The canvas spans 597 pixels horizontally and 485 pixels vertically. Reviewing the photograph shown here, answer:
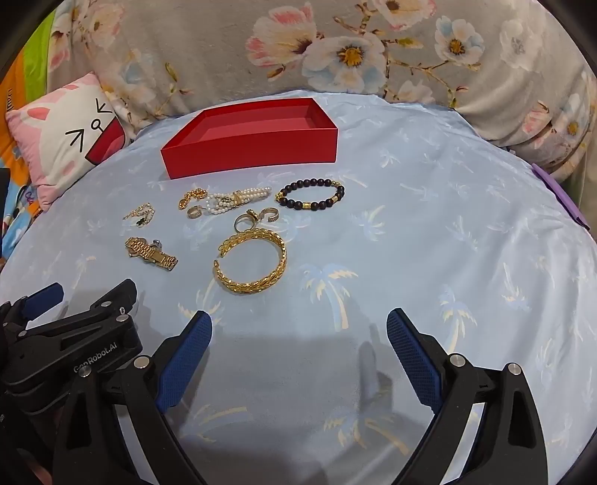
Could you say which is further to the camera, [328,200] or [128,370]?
[328,200]

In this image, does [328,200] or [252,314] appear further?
[328,200]

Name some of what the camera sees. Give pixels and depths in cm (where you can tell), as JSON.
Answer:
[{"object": "clover chain", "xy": [140, 215]}, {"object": "floral blanket", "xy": [336, 52]}, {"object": "black bead bracelet", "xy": [312, 194]}, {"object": "gold cuff bangle", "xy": [252, 261]}, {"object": "empty red box", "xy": [258, 151], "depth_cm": 27.6}, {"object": "gold watch", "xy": [151, 254], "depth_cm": 17.7}]

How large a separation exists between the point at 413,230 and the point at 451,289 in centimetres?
7.0

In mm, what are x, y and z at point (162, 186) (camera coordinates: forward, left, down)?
(274, 193, -90)

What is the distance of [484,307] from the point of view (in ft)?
0.452

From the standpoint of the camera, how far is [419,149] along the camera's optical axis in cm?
34.1

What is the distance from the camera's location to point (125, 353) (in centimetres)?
8.3

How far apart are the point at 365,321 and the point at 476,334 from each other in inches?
3.51

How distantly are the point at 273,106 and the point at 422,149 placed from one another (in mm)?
317

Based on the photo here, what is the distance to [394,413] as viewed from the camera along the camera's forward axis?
0.097 m

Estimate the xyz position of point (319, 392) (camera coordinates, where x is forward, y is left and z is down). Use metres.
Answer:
(0.110, -0.011, 0.078)

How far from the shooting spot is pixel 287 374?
0.118m

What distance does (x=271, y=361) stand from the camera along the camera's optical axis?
0.405 feet

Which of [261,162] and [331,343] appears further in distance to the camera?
[261,162]

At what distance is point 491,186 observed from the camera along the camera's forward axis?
0.281 m

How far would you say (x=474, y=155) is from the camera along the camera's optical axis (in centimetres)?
37.2

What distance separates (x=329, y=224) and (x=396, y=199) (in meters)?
0.091
